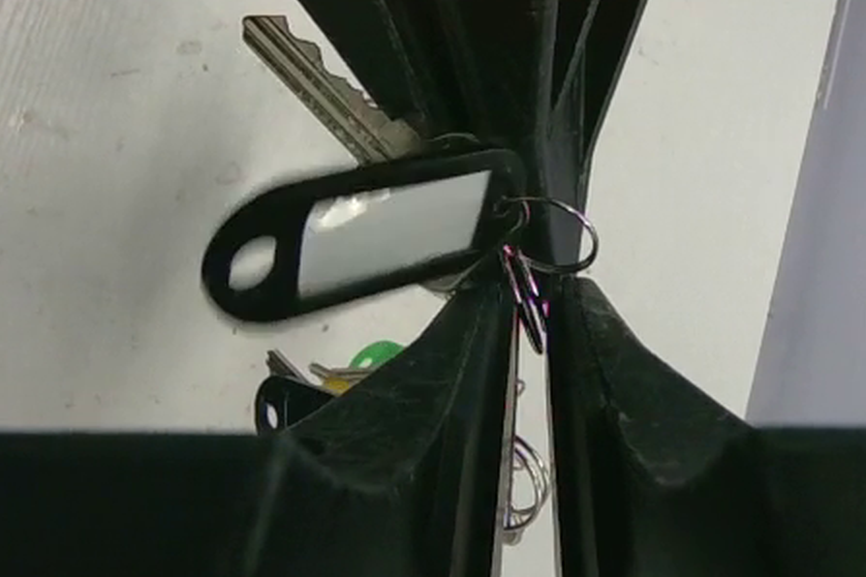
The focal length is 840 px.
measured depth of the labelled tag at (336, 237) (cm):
11.9
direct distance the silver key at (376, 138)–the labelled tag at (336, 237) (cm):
2.0
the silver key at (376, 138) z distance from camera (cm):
13.3
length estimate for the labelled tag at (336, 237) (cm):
4.7
